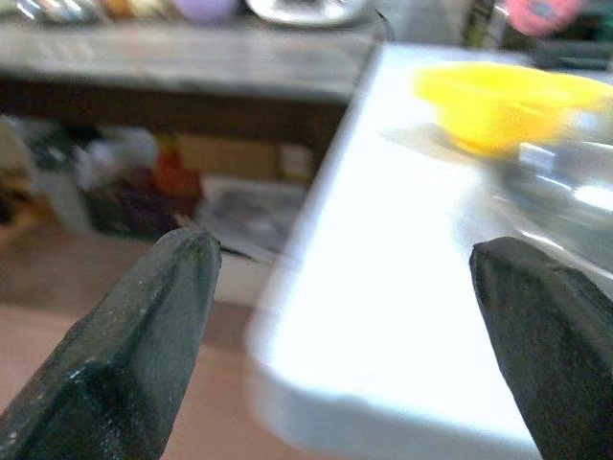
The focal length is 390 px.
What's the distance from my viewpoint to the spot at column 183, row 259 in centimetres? About 8.1 cm
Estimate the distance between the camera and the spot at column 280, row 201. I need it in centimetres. About 104.7 cm
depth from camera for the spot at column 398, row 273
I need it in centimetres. About 20.8 cm
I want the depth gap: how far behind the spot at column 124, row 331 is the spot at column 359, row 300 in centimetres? About 13.0 cm
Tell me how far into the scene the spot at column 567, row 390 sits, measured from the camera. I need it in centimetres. About 6.6 cm
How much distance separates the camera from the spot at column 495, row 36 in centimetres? About 70.8 cm
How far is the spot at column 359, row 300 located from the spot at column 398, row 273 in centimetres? About 3.1 cm
